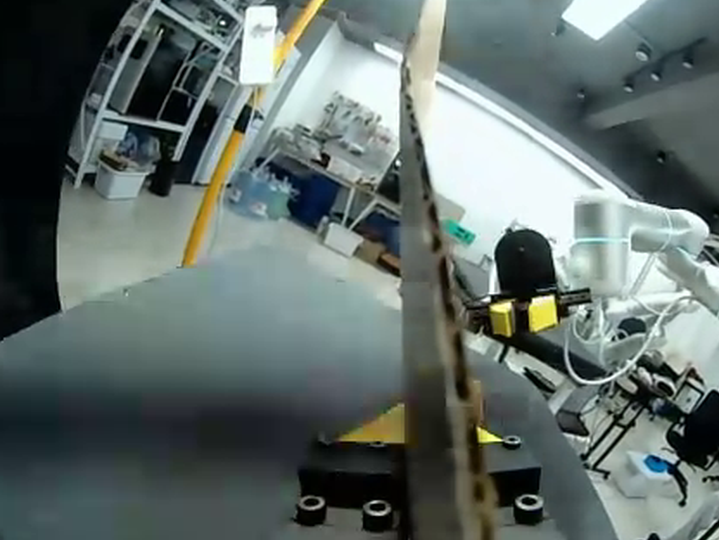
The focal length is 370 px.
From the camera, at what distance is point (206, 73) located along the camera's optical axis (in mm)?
3017

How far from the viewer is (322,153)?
449.2cm

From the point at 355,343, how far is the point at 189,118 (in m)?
3.352

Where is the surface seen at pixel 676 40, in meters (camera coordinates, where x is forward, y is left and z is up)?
(1.643, -2.438, 1.920)

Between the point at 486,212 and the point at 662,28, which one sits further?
the point at 486,212

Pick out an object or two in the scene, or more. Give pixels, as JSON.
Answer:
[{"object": "cardboard", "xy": [427, 302]}]

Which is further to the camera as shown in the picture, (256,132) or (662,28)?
(256,132)

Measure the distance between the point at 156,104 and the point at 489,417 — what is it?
128.04 inches

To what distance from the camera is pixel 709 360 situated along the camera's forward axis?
3.573 metres

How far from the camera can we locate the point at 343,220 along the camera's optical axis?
4.474 metres

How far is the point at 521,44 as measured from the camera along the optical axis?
10.953 feet

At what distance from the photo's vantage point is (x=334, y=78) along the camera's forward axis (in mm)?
4664

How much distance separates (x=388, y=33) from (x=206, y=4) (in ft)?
8.672

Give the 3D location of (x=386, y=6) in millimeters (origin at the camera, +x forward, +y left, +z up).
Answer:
(3865, -195, 3437)

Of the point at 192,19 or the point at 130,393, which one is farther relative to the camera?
the point at 192,19

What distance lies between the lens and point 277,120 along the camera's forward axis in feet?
14.375

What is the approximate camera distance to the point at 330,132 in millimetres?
4736

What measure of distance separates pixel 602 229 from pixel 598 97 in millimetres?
4265
